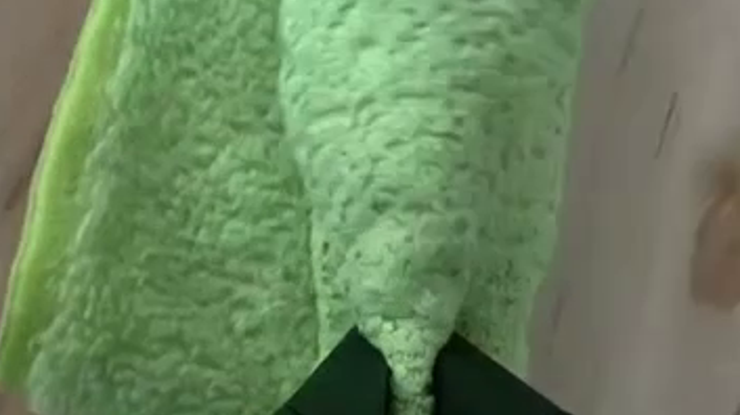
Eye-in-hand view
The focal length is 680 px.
Operator: What is the distance between the camera and the spot at [277, 319]?
Robot: 4.0 in
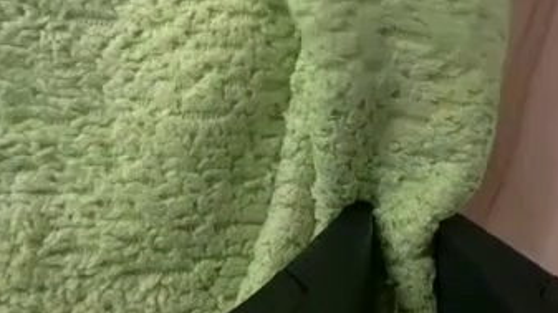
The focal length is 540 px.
Operator: What is the distance between the camera and the spot at [196, 19]?
Robot: 4.0 in
